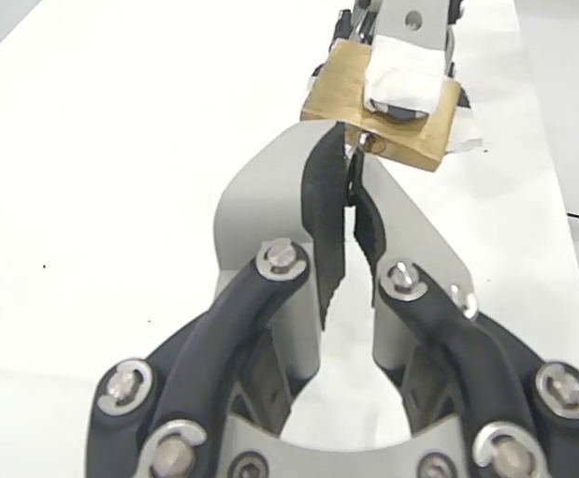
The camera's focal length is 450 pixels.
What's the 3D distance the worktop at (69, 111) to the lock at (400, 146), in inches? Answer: approx 16.3 in
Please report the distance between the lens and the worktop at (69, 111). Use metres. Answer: Around 0.444 m.
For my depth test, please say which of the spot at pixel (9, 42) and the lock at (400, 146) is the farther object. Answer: the spot at pixel (9, 42)
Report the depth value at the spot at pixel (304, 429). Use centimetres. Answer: Approximately 27.6 cm.
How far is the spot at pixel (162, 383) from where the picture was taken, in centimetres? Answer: About 8.0 cm.
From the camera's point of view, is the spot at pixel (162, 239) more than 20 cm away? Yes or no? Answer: yes
